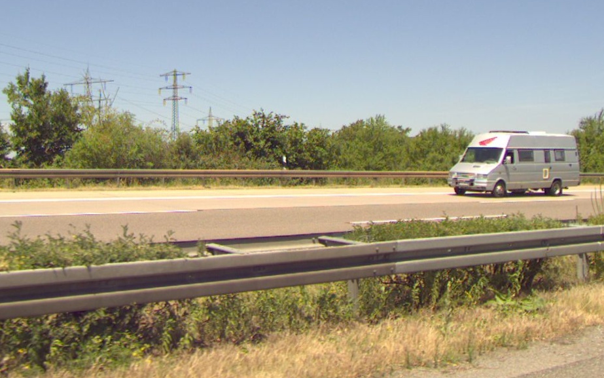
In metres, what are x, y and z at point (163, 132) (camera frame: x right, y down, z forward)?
(-6.34, -2.47, 28.91)

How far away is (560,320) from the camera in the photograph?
252 inches

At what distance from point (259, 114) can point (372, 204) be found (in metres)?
15.6

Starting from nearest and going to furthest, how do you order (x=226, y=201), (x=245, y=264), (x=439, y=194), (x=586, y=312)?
(x=245, y=264), (x=586, y=312), (x=226, y=201), (x=439, y=194)

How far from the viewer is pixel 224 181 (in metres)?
26.6

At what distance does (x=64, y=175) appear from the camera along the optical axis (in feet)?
82.2

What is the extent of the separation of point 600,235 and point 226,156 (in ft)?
77.7

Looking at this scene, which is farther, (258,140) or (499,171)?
(258,140)

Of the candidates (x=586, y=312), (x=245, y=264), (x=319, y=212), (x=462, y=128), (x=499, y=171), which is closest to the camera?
(x=245, y=264)

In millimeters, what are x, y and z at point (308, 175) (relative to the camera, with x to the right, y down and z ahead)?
(260, -714, 34128)

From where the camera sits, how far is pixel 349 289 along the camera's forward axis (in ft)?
20.8

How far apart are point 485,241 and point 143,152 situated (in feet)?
73.0

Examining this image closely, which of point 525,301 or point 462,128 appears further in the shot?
point 462,128

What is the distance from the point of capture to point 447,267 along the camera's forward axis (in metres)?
7.19

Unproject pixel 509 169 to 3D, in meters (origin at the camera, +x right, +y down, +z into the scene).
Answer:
(8.29, -0.82, 28.40)

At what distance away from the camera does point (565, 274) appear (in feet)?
27.6

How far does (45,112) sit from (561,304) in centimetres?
2317

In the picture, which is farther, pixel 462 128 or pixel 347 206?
pixel 462 128

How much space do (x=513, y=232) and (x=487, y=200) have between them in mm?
15657

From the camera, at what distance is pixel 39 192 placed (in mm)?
18316

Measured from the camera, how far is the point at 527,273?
792 cm

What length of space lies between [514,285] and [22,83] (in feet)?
77.3

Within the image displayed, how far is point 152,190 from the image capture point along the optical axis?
2108 centimetres
